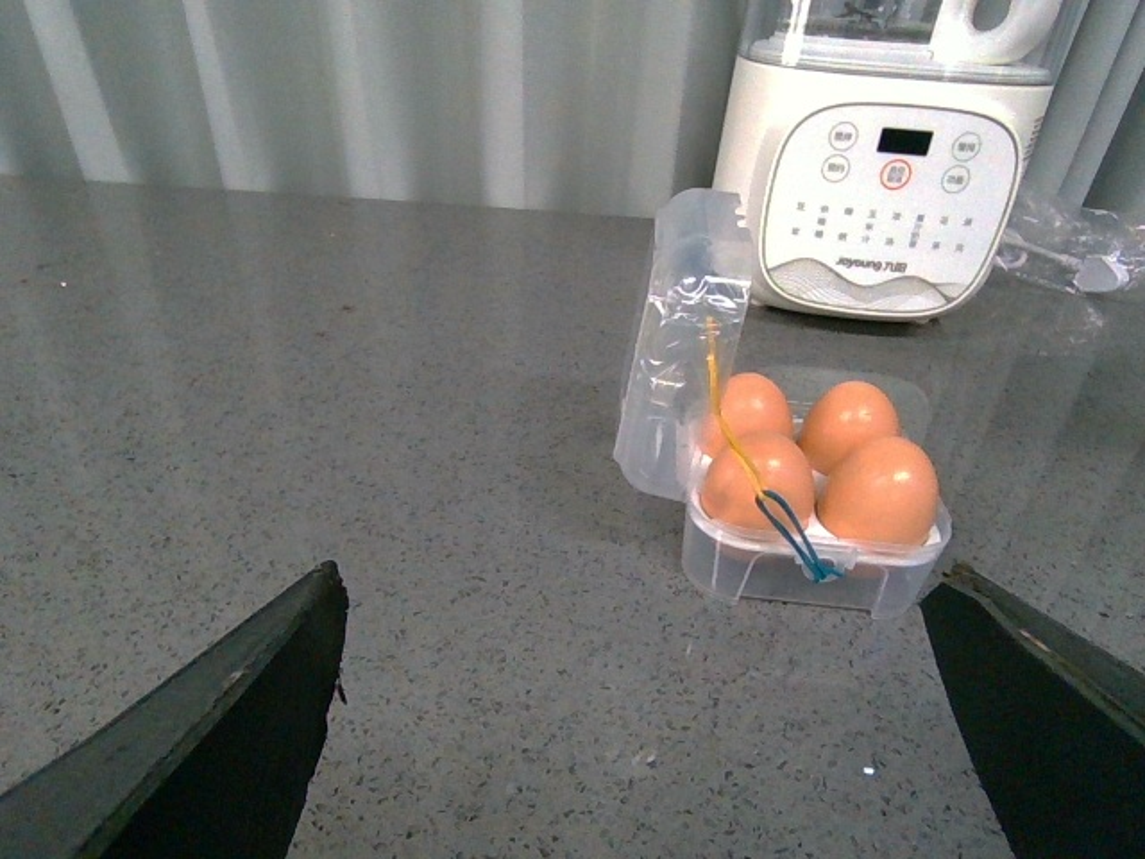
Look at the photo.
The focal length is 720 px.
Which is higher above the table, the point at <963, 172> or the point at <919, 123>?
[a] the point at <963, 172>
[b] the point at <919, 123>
[b]
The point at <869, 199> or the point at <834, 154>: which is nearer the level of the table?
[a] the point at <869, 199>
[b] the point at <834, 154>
[a]
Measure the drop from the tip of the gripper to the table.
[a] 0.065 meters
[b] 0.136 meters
[b]
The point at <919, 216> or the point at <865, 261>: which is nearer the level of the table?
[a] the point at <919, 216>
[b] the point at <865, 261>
[b]
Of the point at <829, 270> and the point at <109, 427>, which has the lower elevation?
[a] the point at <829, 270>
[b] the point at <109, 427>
[b]
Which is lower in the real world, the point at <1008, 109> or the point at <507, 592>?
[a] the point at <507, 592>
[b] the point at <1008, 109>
[a]
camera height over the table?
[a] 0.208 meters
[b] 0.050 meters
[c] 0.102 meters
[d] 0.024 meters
[a]
